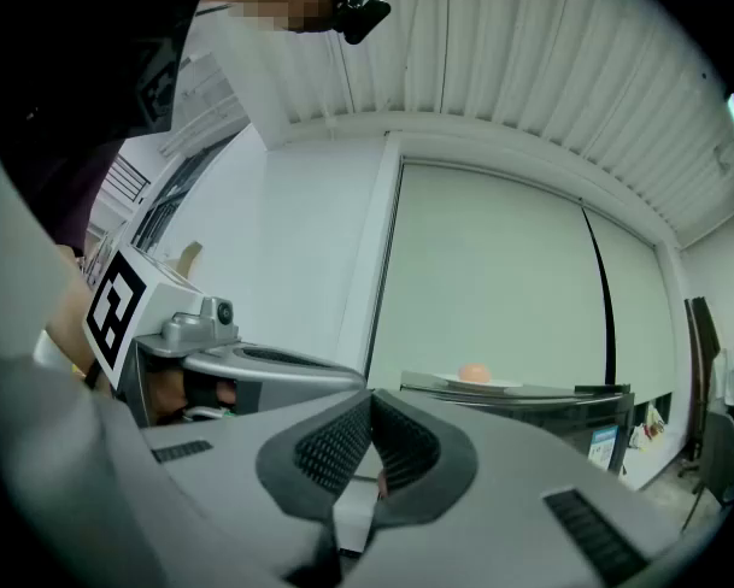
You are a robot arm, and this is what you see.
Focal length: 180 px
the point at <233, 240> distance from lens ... 1036 millimeters
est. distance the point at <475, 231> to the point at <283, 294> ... 1165 millimeters
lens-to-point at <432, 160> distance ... 1214 millimeters
